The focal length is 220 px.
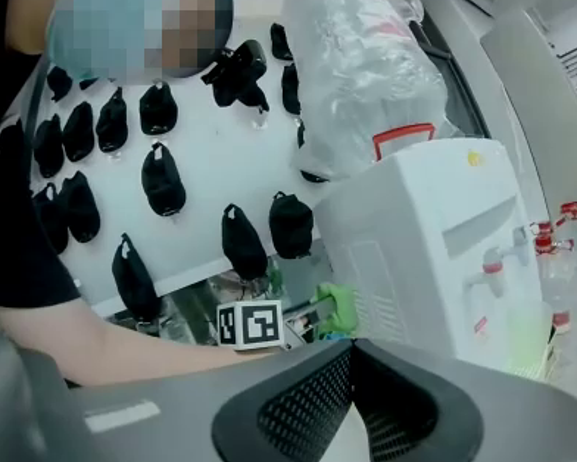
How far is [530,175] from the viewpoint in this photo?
87.8 centimetres

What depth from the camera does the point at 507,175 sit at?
23.7 centimetres

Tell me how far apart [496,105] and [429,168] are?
1707 millimetres

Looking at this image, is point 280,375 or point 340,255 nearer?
point 280,375

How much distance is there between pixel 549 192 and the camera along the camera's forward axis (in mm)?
787

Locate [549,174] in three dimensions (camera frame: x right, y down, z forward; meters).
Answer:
(1.615, -0.390, 0.762)

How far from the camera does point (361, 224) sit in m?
0.291

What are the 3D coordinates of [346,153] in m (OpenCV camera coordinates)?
(0.094, -0.133, 0.356)

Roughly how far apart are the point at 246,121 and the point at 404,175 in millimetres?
848

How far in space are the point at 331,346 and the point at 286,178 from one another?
840 mm

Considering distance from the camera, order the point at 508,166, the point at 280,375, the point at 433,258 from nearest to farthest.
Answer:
the point at 280,375 < the point at 433,258 < the point at 508,166

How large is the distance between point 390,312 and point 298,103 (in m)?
0.926

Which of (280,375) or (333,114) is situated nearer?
(280,375)

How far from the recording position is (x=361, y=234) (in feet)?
0.982

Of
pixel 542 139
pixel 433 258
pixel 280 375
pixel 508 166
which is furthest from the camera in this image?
pixel 542 139

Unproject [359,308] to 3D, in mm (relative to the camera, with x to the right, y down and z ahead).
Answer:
(127, 144, 380)

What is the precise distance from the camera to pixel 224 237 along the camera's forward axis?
759 millimetres

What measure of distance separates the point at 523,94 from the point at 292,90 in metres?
1.504

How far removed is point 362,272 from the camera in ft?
1.079

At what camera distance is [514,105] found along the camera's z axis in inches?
34.21

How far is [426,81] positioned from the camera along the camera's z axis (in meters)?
0.269

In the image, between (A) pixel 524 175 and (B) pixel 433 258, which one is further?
(A) pixel 524 175

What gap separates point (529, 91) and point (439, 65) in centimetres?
68.9
